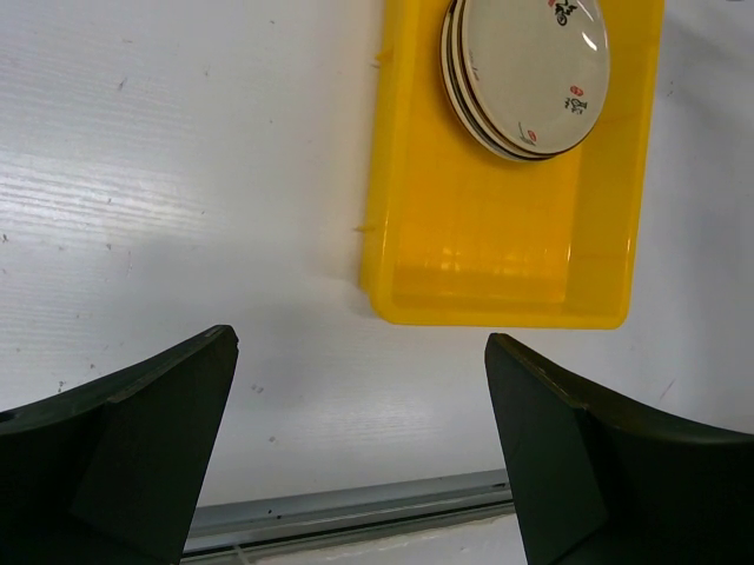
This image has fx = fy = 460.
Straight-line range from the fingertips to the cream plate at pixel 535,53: 326 mm.
